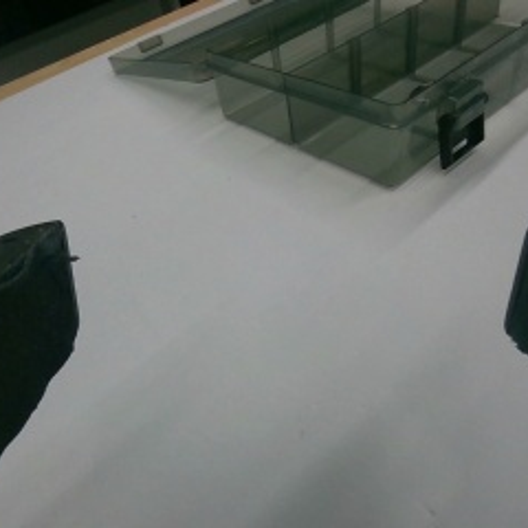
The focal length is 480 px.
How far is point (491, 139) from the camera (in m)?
0.23
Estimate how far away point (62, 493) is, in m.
0.14
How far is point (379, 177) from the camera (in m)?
0.21
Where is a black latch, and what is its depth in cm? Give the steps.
Position in the image: (463, 104)
Edge pixels: (463, 82), (463, 155)
Apparent size = 155 - 82 = 73 px
Real size ≈ 3.2 cm
Depth = focal length · real size / apparent size = 480 · 3.2 / 73 = 21.0 cm
